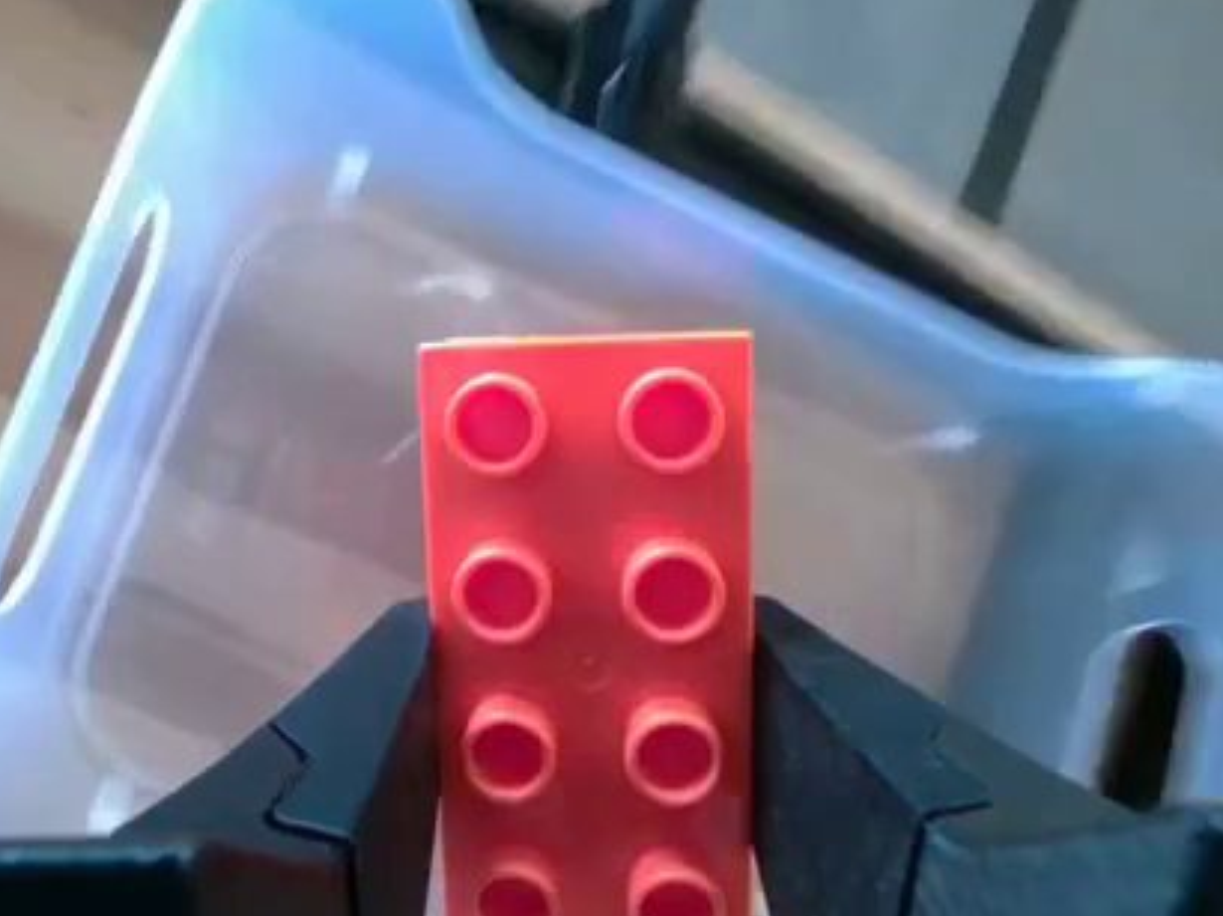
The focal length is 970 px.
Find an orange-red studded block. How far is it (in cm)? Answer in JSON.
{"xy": [589, 535], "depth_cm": 9.3}
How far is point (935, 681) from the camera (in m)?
0.241
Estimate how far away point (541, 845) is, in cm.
9.5
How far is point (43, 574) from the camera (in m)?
0.184
